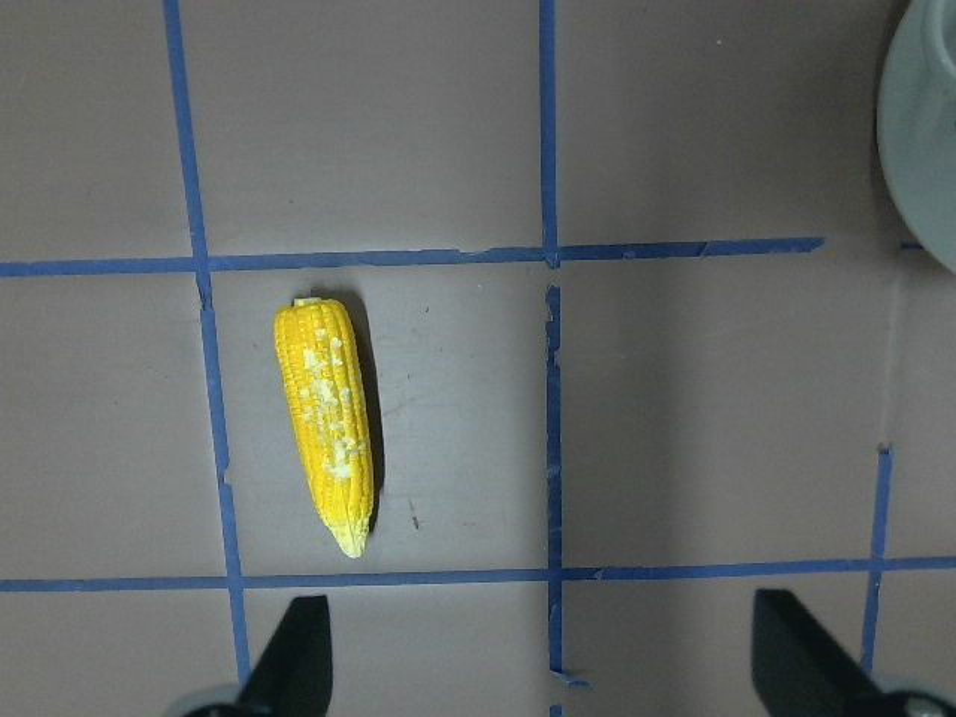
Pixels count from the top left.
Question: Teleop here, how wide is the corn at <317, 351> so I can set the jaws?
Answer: 0.049m

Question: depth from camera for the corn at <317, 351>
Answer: 0.448m

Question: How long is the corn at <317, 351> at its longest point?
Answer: 0.187m

